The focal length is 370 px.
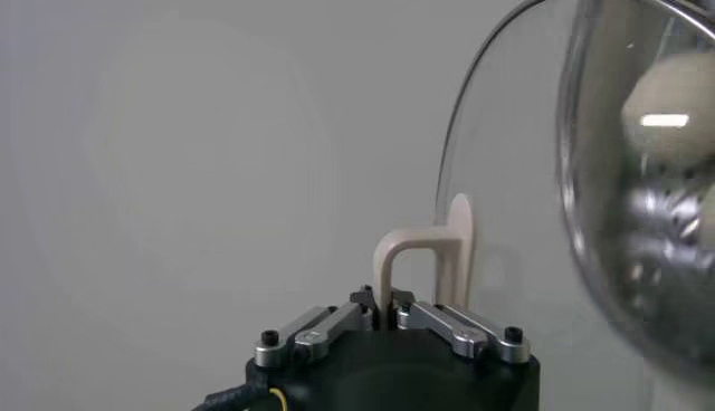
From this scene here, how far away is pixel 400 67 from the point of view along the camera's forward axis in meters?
0.506

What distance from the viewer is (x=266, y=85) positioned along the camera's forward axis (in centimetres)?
54.9

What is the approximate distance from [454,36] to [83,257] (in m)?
0.727

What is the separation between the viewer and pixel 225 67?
0.557m

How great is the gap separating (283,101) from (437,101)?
0.225 m

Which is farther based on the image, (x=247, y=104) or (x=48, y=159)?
(x=48, y=159)

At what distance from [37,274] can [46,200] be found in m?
0.150

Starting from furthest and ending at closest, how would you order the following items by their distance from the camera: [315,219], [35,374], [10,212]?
[35,374]
[10,212]
[315,219]

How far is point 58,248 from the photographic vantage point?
672mm

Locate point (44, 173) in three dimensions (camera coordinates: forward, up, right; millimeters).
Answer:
(651, 67, -559)

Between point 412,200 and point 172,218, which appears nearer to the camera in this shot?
point 412,200

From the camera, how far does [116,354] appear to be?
0.692 m

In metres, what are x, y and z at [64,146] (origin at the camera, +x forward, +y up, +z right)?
(0.632, 0.112, -0.509)

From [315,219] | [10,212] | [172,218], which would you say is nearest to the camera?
[315,219]

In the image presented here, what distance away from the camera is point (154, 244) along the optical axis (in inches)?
25.09

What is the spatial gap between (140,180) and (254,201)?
20.7cm

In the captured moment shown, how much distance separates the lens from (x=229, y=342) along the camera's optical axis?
0.642 m

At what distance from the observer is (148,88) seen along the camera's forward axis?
587mm

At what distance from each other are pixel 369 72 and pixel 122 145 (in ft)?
1.408

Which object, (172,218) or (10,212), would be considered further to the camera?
(10,212)

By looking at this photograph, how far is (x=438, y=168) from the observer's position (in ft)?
1.726

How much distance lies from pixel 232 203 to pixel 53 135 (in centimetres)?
34.9

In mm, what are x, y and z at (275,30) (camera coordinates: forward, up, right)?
(531, 262, -119)
